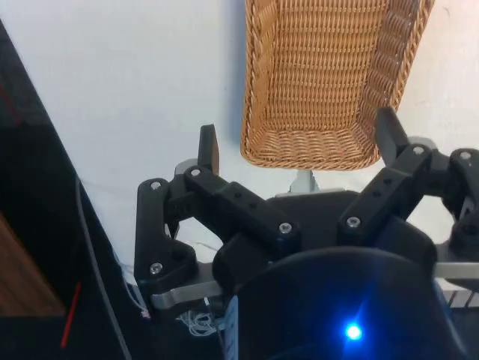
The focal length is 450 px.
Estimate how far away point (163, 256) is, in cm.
14.6
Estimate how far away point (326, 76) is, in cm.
59.0
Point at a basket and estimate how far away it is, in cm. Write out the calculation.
Position in the image: (328, 61)
Opposite edges: (246, 80), (404, 86)
Size in the image = √((404 − 246)² + (86 − 80)²) = 158 px
Real size ≈ 18.8 cm
Depth = focal length × real size ÷ size in the image = 450 × 18.8 ÷ 158 = 53.5 cm
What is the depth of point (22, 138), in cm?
169.2
